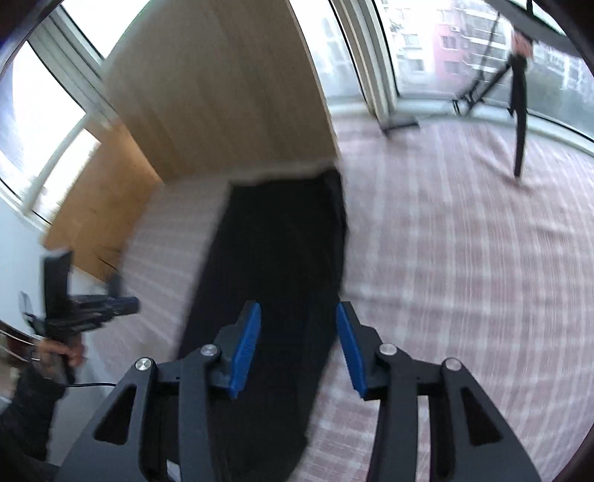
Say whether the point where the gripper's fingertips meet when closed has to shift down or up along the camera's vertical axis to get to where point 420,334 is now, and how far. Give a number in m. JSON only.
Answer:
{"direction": "down", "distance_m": 0.045}

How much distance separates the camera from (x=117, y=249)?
51.3 cm

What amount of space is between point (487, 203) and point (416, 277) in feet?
0.442

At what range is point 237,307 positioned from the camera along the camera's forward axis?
11.24 inches

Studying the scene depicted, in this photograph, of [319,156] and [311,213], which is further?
[319,156]

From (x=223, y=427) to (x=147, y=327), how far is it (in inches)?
9.99

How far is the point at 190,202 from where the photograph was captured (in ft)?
1.567

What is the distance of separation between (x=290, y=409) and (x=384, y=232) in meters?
0.222

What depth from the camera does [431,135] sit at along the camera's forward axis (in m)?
0.280

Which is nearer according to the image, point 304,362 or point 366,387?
point 366,387

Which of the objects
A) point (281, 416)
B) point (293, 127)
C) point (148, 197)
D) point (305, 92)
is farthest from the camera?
point (148, 197)

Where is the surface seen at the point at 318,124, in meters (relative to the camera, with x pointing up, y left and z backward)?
(0.193, -0.034, -0.324)

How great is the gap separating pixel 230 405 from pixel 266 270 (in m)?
0.184

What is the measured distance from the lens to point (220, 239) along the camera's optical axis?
36.3 cm

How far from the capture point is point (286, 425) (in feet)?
0.617

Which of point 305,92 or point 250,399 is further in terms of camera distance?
point 305,92

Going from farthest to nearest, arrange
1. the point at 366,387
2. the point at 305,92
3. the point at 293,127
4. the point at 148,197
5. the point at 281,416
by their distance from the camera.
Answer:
the point at 148,197, the point at 293,127, the point at 305,92, the point at 281,416, the point at 366,387

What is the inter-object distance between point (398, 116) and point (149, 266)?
0.597m

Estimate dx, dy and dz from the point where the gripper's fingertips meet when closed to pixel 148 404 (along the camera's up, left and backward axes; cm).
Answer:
(-1.3, 4.8, 8.2)

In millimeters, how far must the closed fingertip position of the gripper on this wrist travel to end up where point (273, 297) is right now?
147

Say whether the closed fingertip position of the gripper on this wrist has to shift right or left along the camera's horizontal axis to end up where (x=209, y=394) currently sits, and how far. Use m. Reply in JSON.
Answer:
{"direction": "left", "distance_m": 0.029}

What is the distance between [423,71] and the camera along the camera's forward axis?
30.3 centimetres

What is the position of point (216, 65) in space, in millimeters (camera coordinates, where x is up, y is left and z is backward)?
(294, 132, -266)

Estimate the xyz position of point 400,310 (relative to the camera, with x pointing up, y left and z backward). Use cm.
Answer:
(-6.2, -10.0, -20.0)

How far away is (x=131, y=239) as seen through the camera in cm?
54.7

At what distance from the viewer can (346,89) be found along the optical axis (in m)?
0.383

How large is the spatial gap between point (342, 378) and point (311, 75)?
0.380m
